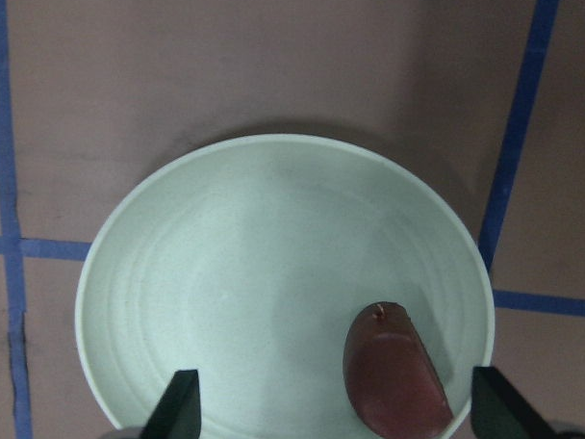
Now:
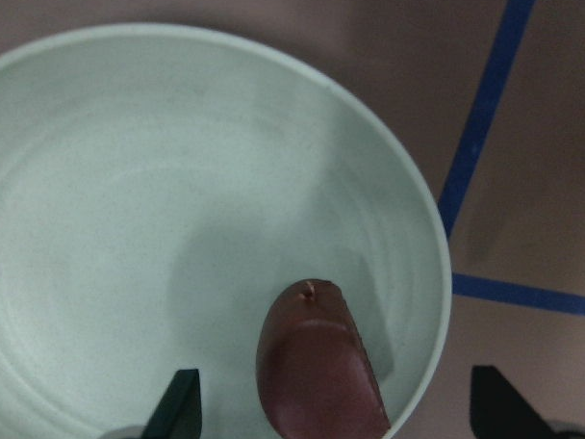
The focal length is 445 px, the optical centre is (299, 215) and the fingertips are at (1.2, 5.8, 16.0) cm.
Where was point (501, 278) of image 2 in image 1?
[541, 293]
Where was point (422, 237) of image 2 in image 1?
[467, 264]
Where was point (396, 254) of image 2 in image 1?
[448, 278]
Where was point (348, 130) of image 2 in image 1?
[399, 189]
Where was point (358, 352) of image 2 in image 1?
[421, 357]
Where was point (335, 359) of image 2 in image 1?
[404, 363]
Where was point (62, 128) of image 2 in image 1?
[196, 205]
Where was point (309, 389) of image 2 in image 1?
[386, 387]
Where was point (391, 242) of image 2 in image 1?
[442, 269]
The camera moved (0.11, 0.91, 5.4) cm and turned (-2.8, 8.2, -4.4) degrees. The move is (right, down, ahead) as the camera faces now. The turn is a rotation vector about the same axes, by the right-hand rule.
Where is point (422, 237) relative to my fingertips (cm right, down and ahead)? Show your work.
Same point in image 1: (467, 264)
Lens distortion: small
With the camera's turn undone = (467, 264) rotated by (2.8, -8.2, 4.4) degrees = (394, 250)
Parallax in x = 394 − 422 = -28 px
Pixels from centre = 394 − 299 = 95 px
Depth = (focal length × move right − pixels from centre × move ahead) / parallax = (445 × 0.11 − 95 × 5.4) / (-28) = (48.95 − 513) / (-28) = -464.05 / (-28) = 16.6 cm
Right of the camera = (x − centre x) × depth / focal length = (422 − 299) × 16.6 / 445 = 4.6 cm
Down from the camera = (y − centre y) × depth / focal length = (237 − 215) × 16.6 / 445 = 0.8 cm
From the fingertips = (right, down, depth) − fingertips = (4.6, 0.8, 16.6) − (1.2, 5.8, 16.0) = (3.4, -5.0, 0.6) cm
Would the fingertips close on that exact spot? no
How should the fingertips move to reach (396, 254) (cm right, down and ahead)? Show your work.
Same point in image 1: (448, 278)
Lens distortion: small
With the camera's turn undone = (448, 278) rotated by (2.8, -8.2, 4.4) degrees = (375, 262)
Parallax in x = 375 − 396 = -21 px
Pixels from centre = 375 − 299 = 76 px
Depth = (focal length × move right − pixels from centre × move ahead) / parallax = (445 × 0.11 − 76 × 5.4) / (-21) = (48.95 − 410.4) / (-21) = -361.45 / (-21) = 17.2 cm
Right of the camera = (x − centre x) × depth / focal length = (396 − 299) × 17.2 / 445 = 3.7 cm
Down from the camera = (y − centre y) × depth / focal length = (254 − 215) × 17.2 / 445 = 1.5 cm
From the fingertips = (right, down, depth) − fingertips = (3.7, 1.5, 17.2) − (1.2, 5.8, 16.0) = (2.5, -4.3, 1.2) cm
Would the fingertips close on that exact spot? no
